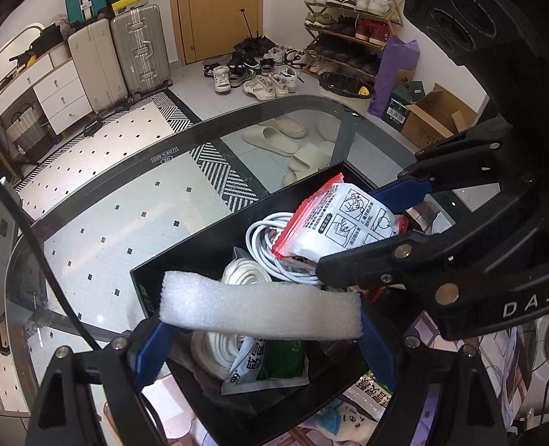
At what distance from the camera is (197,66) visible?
63.79 inches

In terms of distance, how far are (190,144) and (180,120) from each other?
961 millimetres

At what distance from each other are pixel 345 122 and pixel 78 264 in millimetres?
960

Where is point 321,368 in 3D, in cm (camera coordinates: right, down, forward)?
(3.6, 10.8, 14.1)

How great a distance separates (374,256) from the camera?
0.086m

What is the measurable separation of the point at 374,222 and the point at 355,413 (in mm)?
136

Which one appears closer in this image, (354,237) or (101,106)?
(354,237)

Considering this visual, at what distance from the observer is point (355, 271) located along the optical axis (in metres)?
0.093

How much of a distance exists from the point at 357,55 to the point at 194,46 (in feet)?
4.861

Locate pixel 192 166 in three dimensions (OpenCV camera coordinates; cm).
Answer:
(-33.6, -23.6, 87.1)

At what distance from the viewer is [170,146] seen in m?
0.291

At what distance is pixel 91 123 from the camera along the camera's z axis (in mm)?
1081

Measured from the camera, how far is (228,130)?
0.342 metres

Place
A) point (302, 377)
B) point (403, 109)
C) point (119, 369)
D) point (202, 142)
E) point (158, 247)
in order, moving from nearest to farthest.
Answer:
point (119, 369) → point (302, 377) → point (202, 142) → point (158, 247) → point (403, 109)

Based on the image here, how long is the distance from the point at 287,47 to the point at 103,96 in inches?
62.95

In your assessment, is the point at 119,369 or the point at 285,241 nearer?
the point at 119,369

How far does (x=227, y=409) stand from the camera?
0.097 meters

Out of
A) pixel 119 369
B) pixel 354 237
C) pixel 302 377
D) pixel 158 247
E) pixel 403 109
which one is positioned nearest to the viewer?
pixel 119 369

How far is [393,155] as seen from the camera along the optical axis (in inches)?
13.30

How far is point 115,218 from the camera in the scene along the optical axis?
719 millimetres

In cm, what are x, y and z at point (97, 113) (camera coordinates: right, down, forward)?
(-127.9, -83.0, 112.6)

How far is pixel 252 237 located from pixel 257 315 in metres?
0.067
